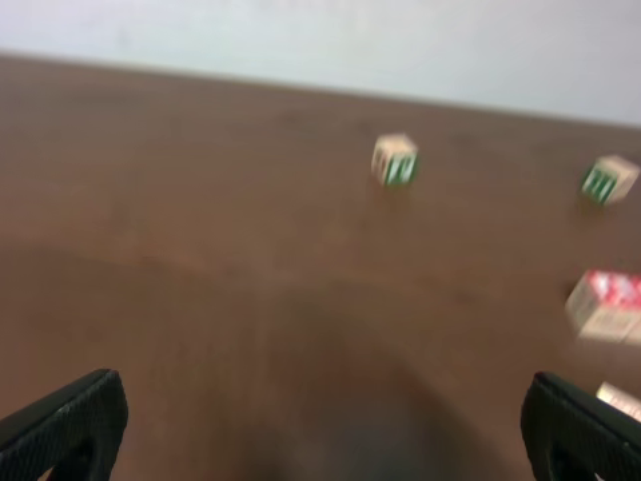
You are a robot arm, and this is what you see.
Operator: Is the point at x=533, y=461 less than 60 millimetres from the camera? Format: JSON
Robot: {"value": false}
Operator: Could you check if the point at x=86, y=437 is closer to the camera than 30 millimetres? Format: JSON
Robot: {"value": false}
Operator: What distance is the point at x=120, y=83 from the camera at (mm)? Format: JSON
Robot: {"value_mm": 527}
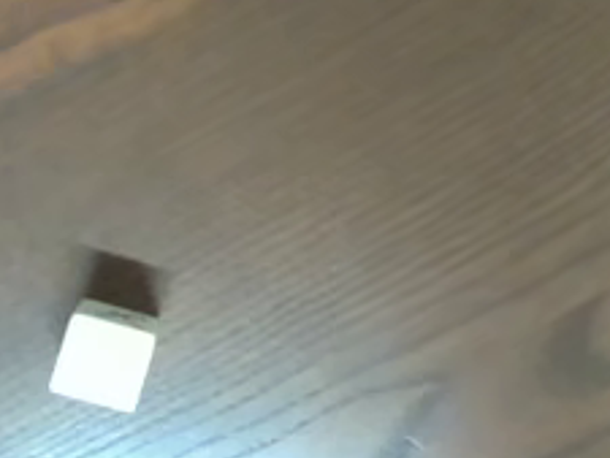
Operator: Is the point at x=559, y=383 less than 200 millimetres from the camera? Format: JSON
Robot: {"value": false}
Operator: Could you check if the point at x=464, y=283 is closer to the camera than 890 millimetres? Format: JSON
Robot: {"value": true}
Operator: What distance is the point at x=380, y=44 from the camera at (mm)? Format: JSON
Robot: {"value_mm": 352}
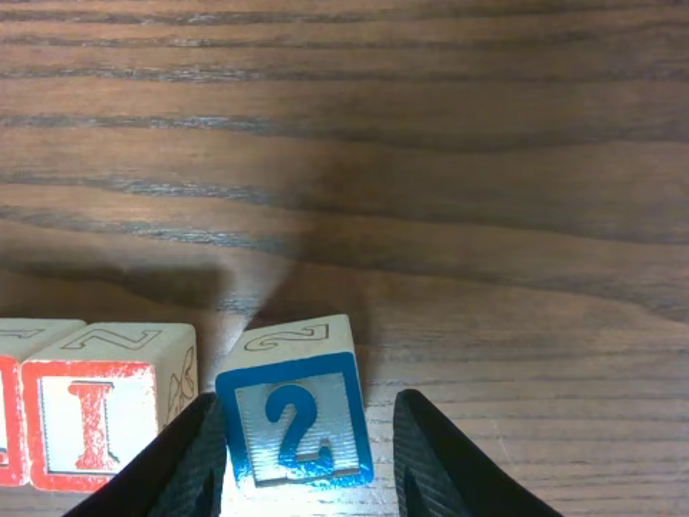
Operator: Is the point at x=46, y=36 less than 300 millimetres from the camera? Format: JSON
Robot: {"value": true}
Operator: Could you check if the point at x=582, y=26 is closer to the camera than 62 millimetres? Format: JSON
Robot: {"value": false}
Operator: What distance is the point at x=185, y=247 from the camera at (mm)? Format: JSON
Robot: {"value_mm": 121}
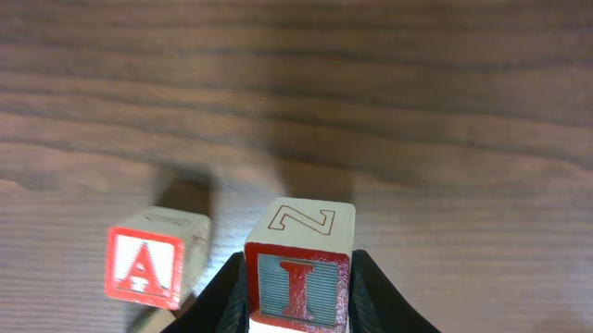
Operator: Is the point at x=317, y=148 less than 300 millimetres from the camera? Format: JSON
Robot: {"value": true}
Operator: Could you check if the point at x=389, y=82 is closer to the camera than 100 millimetres? Format: JSON
Robot: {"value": false}
Operator: What distance is the point at x=128, y=210 from the camera at (mm)? Format: JSON
Robot: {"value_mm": 146}
